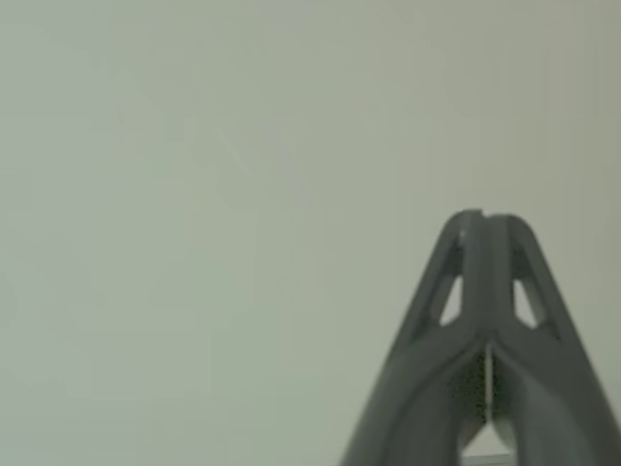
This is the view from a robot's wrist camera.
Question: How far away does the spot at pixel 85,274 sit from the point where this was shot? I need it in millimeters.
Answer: 864

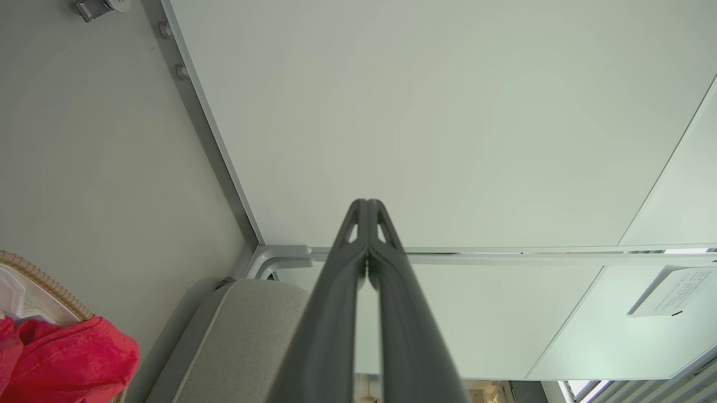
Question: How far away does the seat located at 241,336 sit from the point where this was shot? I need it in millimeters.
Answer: 568

